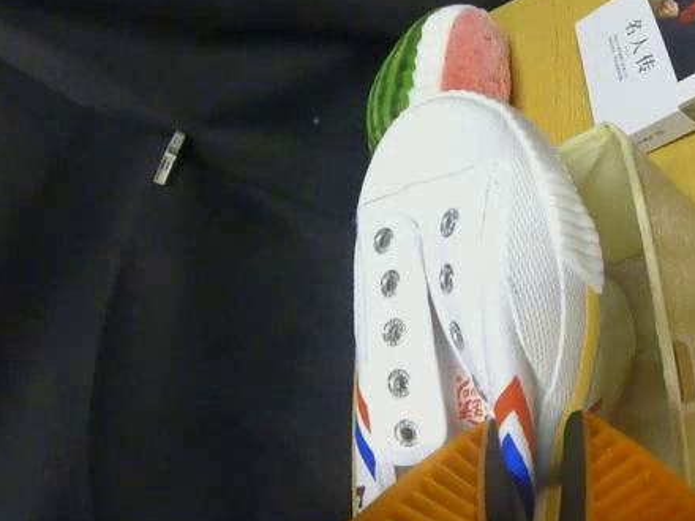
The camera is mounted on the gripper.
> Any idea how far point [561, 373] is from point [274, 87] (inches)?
Roughly 34.8 in
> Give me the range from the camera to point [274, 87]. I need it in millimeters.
Roughly 899 mm
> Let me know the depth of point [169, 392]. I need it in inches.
Roughly 33.6 in
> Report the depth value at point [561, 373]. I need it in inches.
Roughly 5.1 in
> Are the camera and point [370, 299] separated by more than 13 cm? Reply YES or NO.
YES
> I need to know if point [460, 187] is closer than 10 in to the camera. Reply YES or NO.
YES
